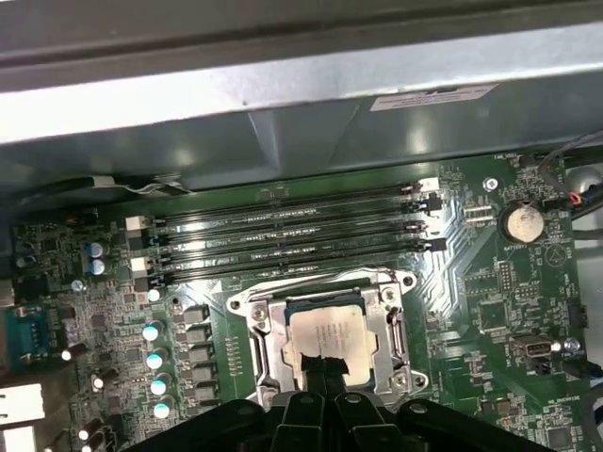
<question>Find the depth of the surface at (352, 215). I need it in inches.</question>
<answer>8.0</answer>
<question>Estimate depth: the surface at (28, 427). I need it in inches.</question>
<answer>6.9</answer>
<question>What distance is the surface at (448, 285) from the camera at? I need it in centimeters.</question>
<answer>20.6</answer>
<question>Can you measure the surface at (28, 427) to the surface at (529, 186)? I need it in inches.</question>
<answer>11.2</answer>
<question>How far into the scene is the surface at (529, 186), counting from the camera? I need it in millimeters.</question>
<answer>207</answer>
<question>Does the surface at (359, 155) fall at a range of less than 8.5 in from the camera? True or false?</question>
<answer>true</answer>
